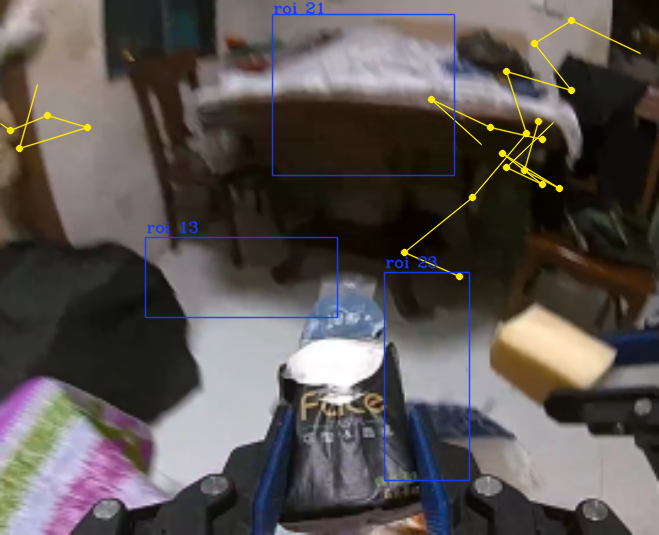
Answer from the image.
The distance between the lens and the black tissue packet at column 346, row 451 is 9.3 cm.
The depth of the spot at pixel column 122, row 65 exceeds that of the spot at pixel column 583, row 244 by 39.2 cm.
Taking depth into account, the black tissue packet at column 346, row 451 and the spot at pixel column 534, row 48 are 179.2 cm apart.
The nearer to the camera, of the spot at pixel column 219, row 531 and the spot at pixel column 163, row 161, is the spot at pixel column 219, row 531.
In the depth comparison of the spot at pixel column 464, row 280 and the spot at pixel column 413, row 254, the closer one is the spot at pixel column 413, row 254.
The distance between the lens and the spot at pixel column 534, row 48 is 124.1 cm.
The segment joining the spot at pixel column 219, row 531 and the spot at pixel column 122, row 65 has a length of 168.6 cm.
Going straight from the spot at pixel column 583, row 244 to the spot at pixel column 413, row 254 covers 55.5 cm.
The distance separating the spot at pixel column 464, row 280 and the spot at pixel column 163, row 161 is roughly 139.0 cm.
